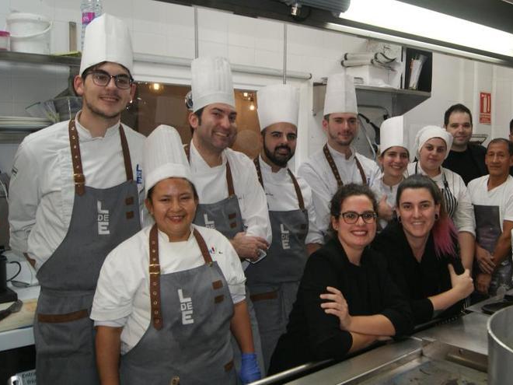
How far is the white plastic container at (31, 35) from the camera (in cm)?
266.0
